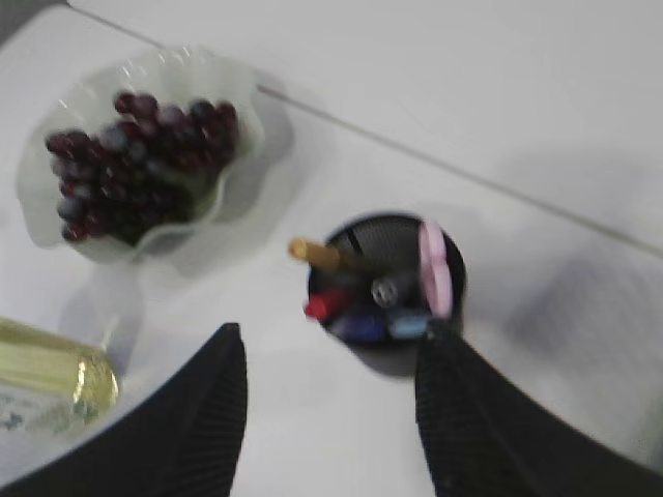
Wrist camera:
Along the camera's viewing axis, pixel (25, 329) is three hundred twenty-three millimetres out.
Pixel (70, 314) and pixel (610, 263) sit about four hundred thirteen millimetres from each other.
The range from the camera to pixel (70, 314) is four hundred twenty-four millimetres.
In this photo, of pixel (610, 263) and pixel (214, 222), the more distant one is pixel (214, 222).
